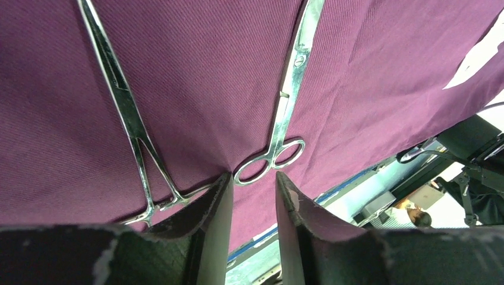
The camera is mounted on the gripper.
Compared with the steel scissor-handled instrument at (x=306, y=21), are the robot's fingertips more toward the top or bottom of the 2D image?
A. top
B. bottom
B
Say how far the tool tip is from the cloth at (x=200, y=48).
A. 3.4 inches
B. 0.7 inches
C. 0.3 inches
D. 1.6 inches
A
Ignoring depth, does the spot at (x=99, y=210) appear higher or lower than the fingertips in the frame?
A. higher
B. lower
B
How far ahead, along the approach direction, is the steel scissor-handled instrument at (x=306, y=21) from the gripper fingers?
0.4 inches
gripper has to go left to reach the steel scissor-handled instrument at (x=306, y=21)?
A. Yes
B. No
B
